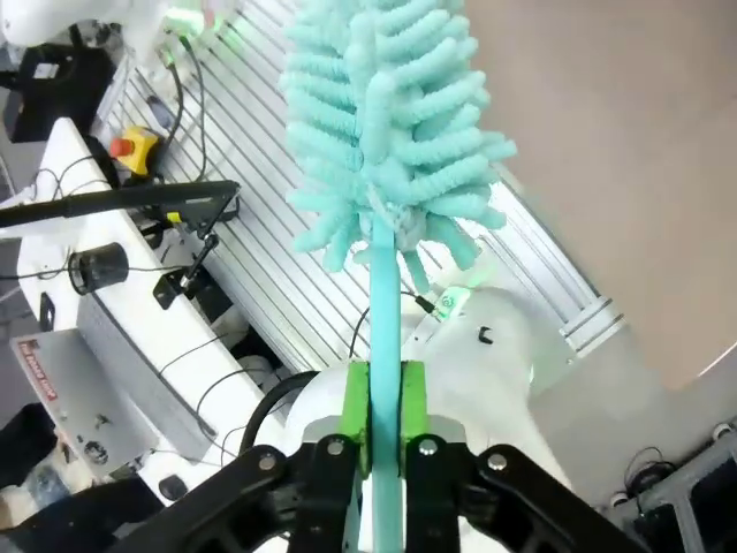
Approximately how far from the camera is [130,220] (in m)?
0.700

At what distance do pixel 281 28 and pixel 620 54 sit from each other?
1.712 ft

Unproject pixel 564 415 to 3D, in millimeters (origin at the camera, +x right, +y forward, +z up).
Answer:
(686, 1297, -458)

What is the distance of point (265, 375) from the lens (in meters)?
0.714

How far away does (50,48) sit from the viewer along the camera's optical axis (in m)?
1.275

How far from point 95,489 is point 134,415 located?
1.749 feet

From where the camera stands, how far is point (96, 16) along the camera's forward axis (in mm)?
459

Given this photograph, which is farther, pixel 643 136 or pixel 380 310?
pixel 643 136

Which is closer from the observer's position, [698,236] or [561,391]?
[698,236]

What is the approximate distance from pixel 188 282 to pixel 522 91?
23.29 inches

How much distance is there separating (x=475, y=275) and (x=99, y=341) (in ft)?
2.625

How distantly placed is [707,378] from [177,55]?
5.773 ft

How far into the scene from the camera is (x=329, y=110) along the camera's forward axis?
118 mm

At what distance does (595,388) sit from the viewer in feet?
4.056

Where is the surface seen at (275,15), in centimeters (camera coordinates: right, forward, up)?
(-15.8, 59.4, 45.7)

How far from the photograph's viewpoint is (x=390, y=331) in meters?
0.126

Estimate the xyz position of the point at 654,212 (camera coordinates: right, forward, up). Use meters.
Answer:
(0.296, 0.356, 0.074)

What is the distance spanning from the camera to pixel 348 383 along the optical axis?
0.130 m

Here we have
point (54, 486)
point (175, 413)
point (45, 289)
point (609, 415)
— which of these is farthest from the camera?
point (609, 415)

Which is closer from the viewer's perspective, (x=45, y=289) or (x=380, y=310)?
(x=380, y=310)

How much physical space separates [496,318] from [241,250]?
0.460 m

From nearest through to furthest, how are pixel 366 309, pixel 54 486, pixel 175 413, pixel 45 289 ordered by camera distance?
pixel 366 309 → pixel 175 413 → pixel 45 289 → pixel 54 486

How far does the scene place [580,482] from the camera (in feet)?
4.356
